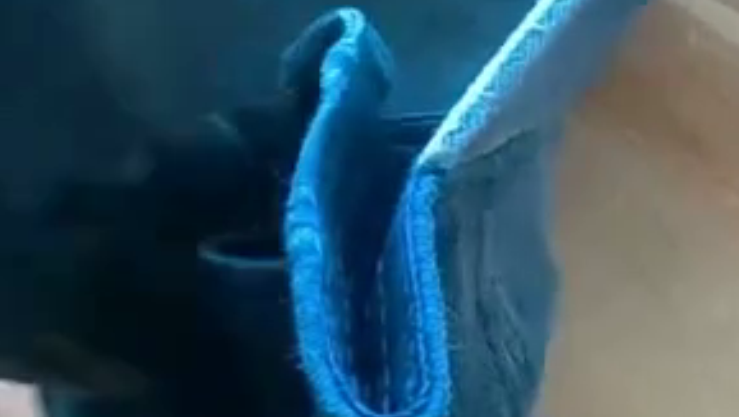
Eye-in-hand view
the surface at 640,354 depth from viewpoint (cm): 19
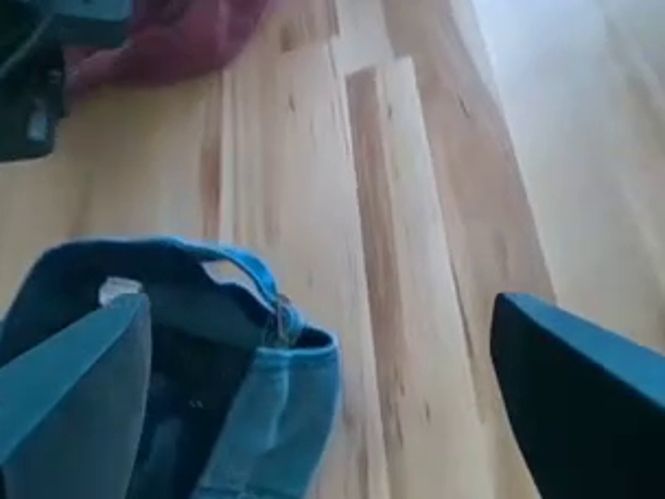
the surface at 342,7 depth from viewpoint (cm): 49
